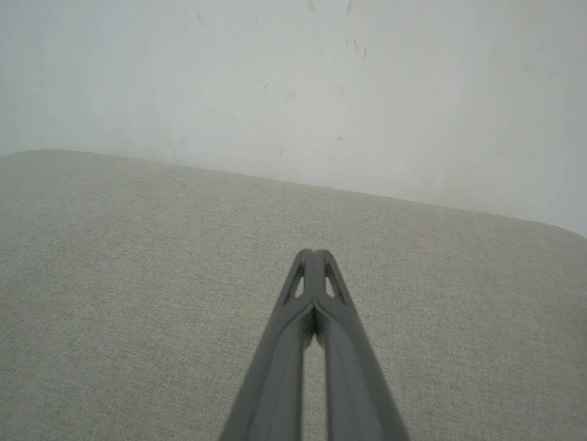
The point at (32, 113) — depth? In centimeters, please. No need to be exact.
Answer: Estimated at 77 cm.
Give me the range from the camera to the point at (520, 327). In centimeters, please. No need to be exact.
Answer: 27 cm from the camera.
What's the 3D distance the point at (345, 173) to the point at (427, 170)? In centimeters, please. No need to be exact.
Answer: approx 16 cm
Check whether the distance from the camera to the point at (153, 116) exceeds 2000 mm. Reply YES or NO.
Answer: NO
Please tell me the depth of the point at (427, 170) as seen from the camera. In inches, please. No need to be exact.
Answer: It's 23 in away.
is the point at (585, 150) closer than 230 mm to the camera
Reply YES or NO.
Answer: NO
